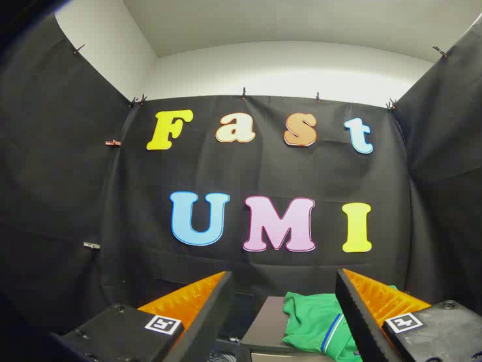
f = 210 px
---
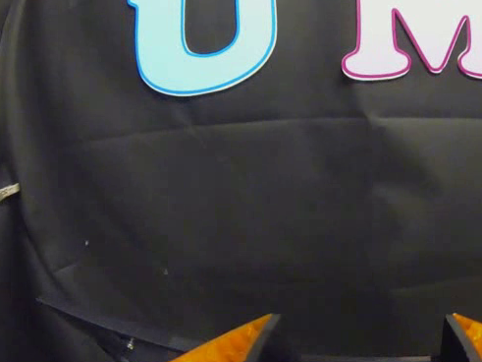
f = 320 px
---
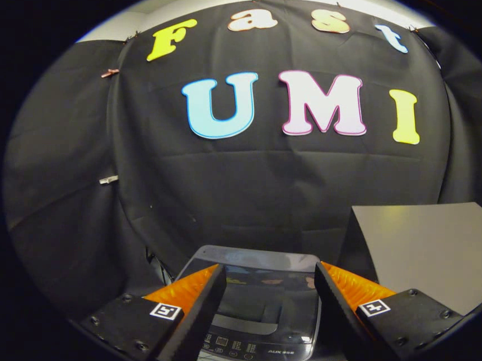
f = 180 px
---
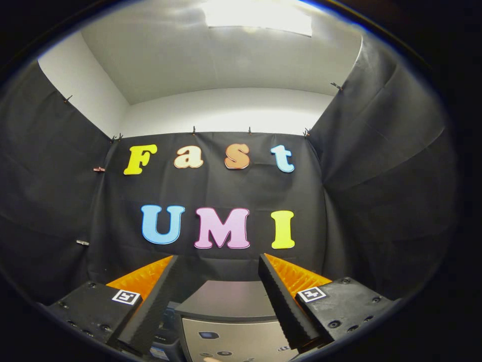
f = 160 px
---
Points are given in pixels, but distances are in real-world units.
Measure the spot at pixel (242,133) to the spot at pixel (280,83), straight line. 1370 mm
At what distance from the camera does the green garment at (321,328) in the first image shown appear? 306 mm
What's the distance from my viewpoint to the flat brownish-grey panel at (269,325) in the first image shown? 347 mm
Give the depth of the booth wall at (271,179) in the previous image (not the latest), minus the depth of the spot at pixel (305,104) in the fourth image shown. -1186 mm
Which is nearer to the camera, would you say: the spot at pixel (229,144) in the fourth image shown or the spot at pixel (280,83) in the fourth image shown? the spot at pixel (229,144) in the fourth image shown
